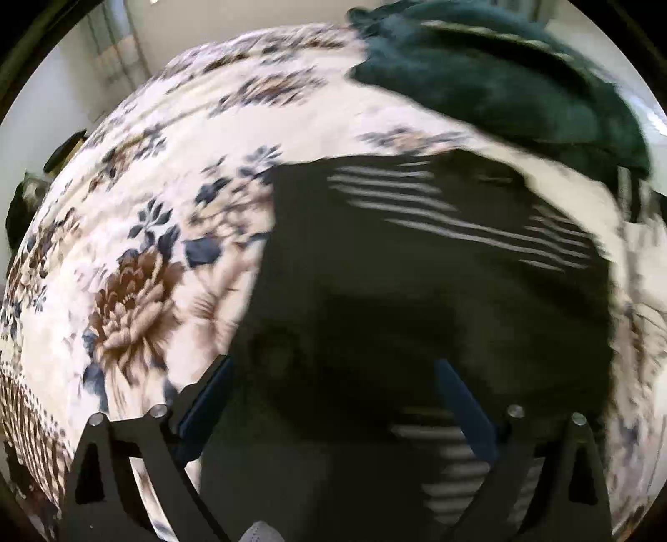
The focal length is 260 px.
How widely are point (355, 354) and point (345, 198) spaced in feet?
0.506

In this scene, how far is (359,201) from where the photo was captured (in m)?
0.247

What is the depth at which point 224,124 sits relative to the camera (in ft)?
1.120

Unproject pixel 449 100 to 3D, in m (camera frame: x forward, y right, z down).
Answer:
(0.320, 0.192, -0.307)

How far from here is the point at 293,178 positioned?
0.278 m

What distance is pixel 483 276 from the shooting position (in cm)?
20.4

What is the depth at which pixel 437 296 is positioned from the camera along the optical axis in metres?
0.196

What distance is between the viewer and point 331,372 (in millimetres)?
178

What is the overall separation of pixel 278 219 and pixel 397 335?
16.2cm

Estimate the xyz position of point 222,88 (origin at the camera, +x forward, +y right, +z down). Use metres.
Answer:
(0.386, -0.240, -0.411)

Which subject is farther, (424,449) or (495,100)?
(495,100)

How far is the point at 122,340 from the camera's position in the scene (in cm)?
20.4

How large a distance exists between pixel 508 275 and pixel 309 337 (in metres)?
0.193

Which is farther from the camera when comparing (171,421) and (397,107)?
(397,107)

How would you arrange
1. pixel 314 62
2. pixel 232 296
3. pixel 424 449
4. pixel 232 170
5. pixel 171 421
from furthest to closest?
pixel 314 62 → pixel 232 170 → pixel 232 296 → pixel 424 449 → pixel 171 421

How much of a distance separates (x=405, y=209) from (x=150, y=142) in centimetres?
46.8

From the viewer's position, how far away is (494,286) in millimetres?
200

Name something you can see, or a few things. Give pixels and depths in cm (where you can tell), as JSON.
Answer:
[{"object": "black striped garment", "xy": [417, 267], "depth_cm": 20.9}, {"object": "floral bedspread", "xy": [137, 259], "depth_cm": 24.4}, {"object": "dark green blanket", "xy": [500, 84]}]
